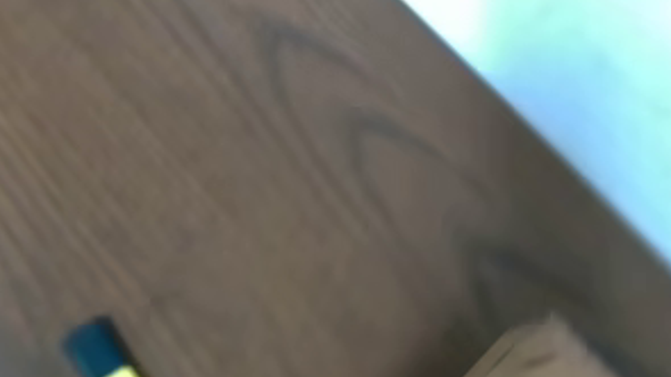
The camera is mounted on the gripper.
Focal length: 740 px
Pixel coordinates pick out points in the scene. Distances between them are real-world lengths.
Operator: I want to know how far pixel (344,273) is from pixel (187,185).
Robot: The distance of pixel (344,273) from pixel (187,185) is about 4.5in.
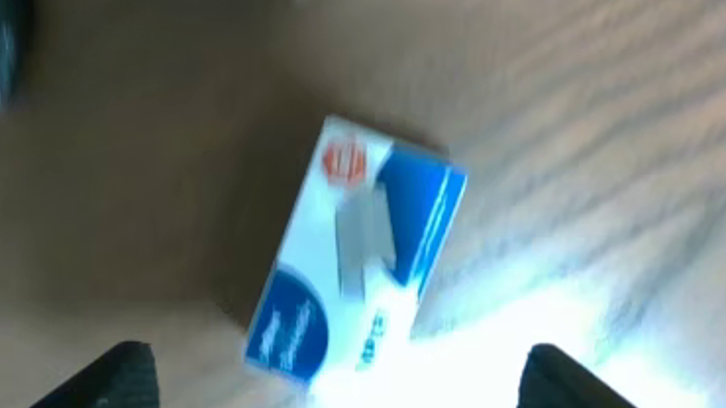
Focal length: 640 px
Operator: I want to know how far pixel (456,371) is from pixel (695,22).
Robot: The distance of pixel (456,371) from pixel (695,22) is about 3.7in.
